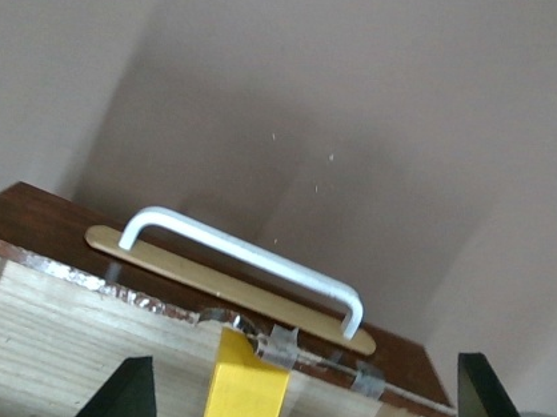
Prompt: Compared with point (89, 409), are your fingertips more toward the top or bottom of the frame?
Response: Top.

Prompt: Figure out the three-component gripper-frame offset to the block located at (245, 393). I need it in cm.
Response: Left: 4.9 cm / down: 10.1 cm / forward: 16.0 cm.

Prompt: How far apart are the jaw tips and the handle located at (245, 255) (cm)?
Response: About 17.0 cm.

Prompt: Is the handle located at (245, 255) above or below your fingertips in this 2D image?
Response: Above.

